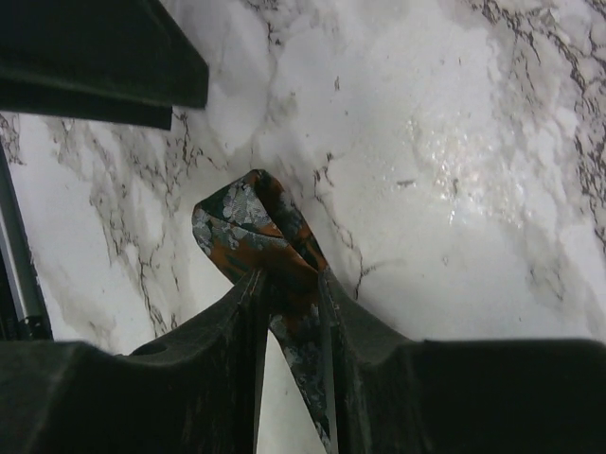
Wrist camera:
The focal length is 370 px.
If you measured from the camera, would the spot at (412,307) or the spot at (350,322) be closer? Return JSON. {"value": "spot at (350,322)"}
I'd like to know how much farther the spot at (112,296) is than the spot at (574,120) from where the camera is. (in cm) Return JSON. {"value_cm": 9.3}
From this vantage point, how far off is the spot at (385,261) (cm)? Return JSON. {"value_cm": 15.3}
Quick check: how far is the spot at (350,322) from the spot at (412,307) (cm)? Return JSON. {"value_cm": 6.7}
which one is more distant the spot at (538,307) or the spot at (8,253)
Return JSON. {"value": "spot at (8,253)"}
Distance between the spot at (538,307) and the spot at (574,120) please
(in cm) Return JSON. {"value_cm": 6.7}
